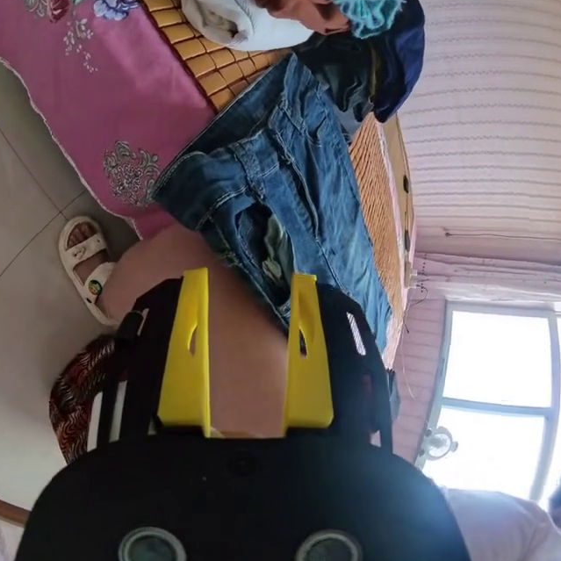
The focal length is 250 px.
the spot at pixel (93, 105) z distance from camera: 23.7 cm
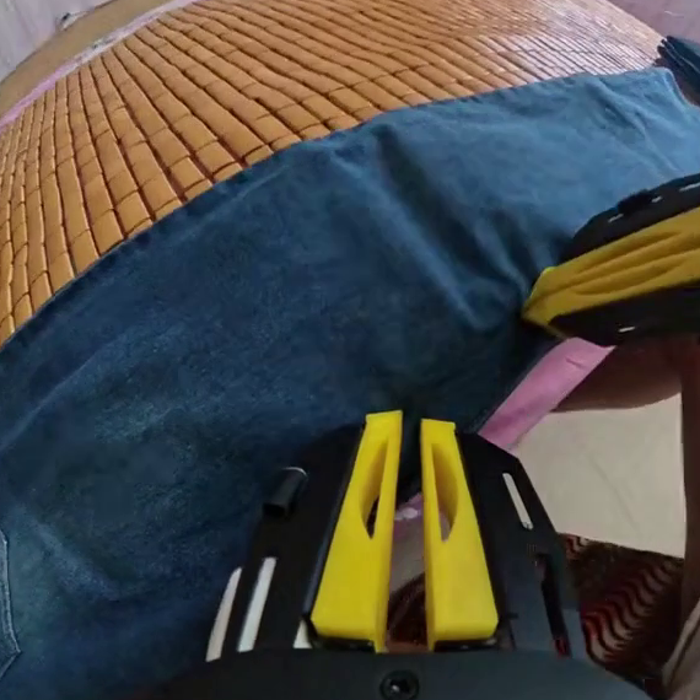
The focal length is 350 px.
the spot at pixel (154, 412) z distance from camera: 17.9 cm
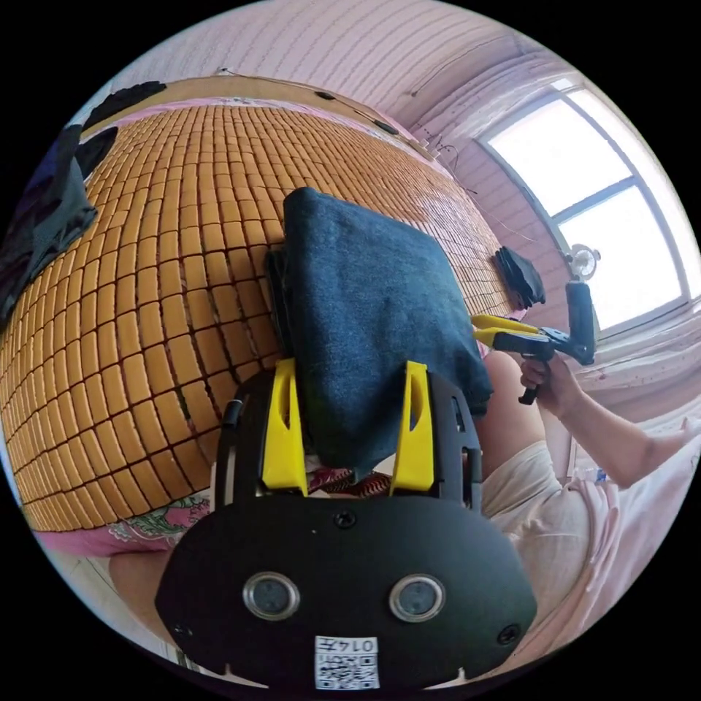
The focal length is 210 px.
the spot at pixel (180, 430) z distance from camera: 13.4 cm
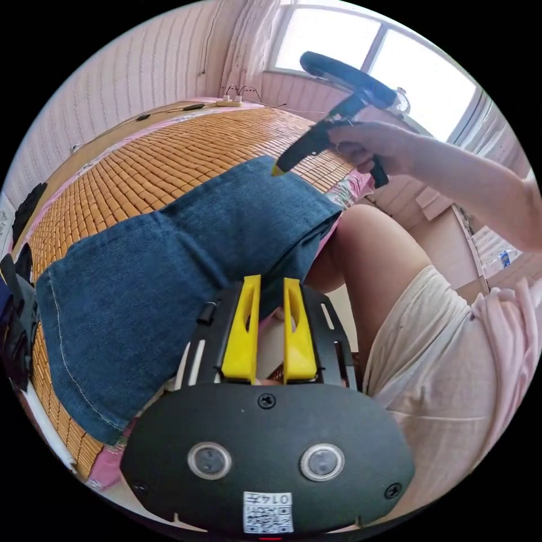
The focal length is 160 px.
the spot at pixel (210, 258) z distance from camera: 23.6 cm
